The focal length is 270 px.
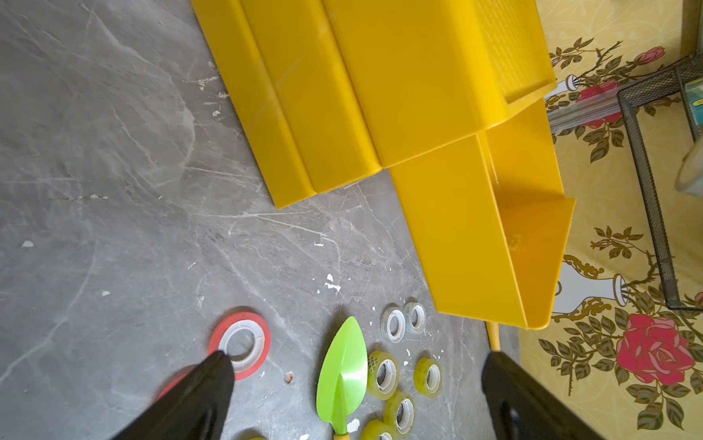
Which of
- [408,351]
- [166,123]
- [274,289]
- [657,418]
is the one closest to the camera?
[166,123]

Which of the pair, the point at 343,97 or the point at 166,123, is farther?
the point at 166,123

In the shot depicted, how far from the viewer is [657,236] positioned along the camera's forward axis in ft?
1.83

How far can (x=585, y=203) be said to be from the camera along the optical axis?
67.8 cm

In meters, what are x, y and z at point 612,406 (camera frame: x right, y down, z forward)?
(0.571, 0.381, 0.577)

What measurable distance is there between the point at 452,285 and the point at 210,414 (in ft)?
0.46

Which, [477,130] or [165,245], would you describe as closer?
[477,130]

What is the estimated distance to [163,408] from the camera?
0.07 meters

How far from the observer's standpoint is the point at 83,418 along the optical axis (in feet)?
0.57

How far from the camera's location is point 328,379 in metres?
0.29

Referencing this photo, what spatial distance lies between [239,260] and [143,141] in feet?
0.40

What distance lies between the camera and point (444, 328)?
0.46 m

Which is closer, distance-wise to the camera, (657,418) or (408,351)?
(408,351)

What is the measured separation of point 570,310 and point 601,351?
0.306 ft

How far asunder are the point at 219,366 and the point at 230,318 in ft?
0.51

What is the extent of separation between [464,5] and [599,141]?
2.714 ft

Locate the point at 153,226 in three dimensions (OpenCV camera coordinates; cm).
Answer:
(-15.8, 0.5, 21.3)

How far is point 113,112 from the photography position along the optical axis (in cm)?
20.6

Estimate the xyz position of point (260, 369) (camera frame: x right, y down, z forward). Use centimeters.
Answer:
(-8.5, 13.1, 25.1)

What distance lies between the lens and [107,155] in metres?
0.20

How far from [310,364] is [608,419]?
724mm

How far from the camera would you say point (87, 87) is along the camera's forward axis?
19.8 centimetres

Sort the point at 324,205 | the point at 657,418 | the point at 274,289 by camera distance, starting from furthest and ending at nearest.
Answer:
the point at 657,418 → the point at 324,205 → the point at 274,289
